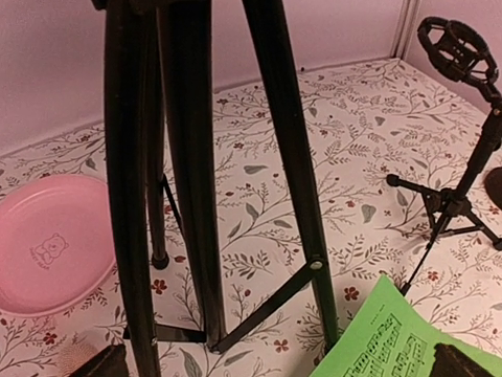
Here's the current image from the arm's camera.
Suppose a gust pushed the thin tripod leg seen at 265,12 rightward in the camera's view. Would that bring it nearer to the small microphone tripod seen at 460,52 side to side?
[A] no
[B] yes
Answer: [B]
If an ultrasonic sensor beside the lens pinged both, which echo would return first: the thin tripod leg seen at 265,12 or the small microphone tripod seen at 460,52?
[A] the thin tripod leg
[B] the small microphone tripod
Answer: [A]
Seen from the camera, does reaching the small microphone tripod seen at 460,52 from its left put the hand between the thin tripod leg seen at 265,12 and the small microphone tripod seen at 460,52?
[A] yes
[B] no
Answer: [A]
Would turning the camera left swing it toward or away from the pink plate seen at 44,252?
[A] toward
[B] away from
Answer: [A]
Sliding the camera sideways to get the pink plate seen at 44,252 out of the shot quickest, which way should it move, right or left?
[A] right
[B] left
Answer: [A]
